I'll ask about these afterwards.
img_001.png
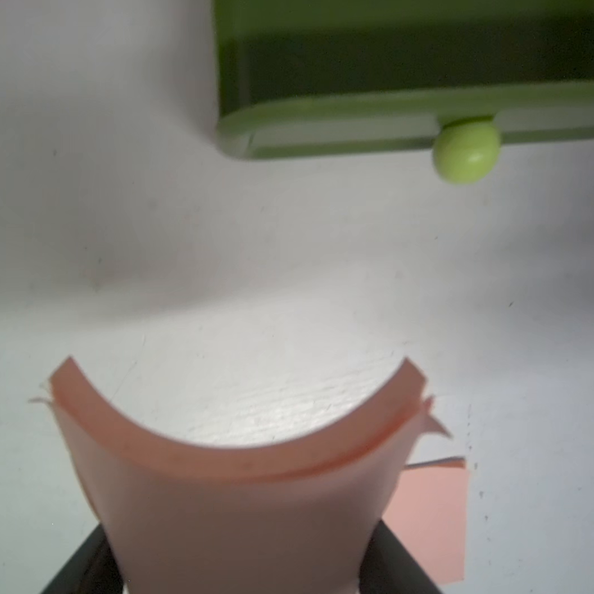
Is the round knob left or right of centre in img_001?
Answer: Right.
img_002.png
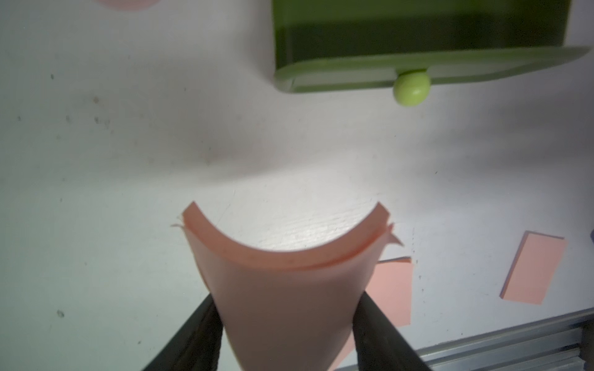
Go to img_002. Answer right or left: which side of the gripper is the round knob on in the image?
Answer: Right.
